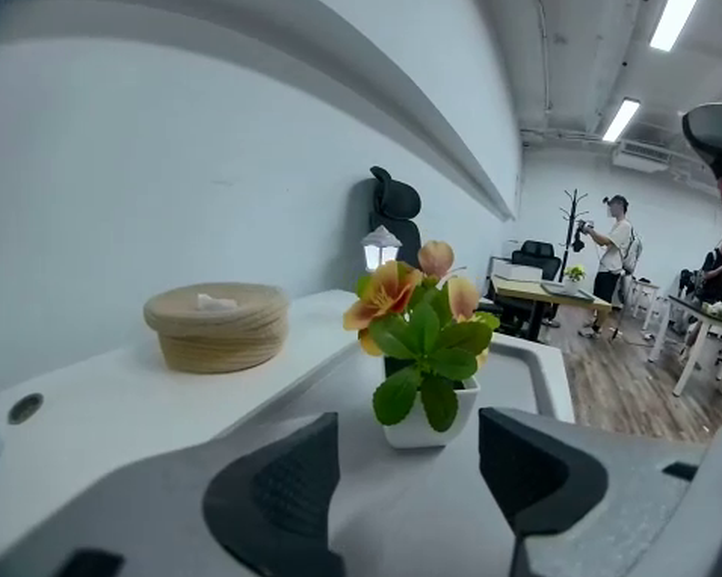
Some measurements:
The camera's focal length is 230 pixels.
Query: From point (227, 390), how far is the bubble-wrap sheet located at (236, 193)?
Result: No bubble-wrap sheet in this image.
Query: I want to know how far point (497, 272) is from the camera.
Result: 53.7 in.
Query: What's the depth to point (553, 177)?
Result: 132.5 in.
